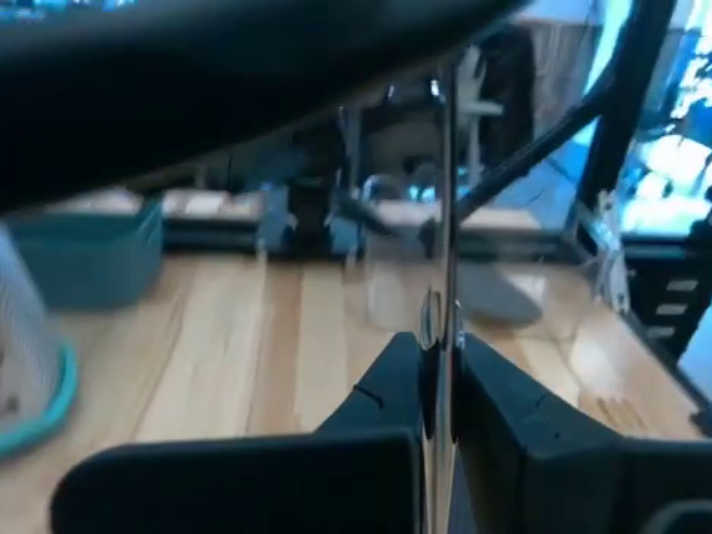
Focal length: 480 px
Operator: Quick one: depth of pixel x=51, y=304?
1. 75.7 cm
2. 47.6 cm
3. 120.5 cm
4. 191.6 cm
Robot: 2.
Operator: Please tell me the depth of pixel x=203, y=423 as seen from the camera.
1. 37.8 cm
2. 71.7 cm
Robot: 1.
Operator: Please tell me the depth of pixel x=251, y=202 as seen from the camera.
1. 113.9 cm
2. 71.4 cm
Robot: 2.
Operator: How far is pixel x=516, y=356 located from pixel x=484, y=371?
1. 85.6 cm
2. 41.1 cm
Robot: 2.
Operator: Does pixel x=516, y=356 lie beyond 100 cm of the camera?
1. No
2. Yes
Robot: 1.
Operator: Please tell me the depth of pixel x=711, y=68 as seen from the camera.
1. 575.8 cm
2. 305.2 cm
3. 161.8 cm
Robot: 2.
